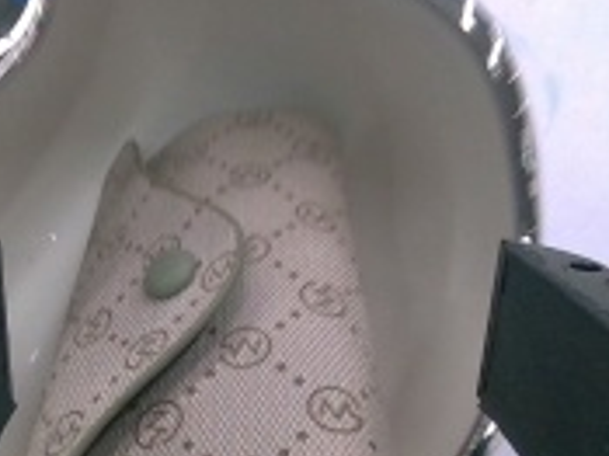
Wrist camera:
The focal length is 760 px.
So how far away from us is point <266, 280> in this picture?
14 centimetres

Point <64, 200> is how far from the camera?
17 centimetres

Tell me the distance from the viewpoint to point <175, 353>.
12 centimetres

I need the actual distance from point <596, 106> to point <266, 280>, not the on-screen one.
14 centimetres

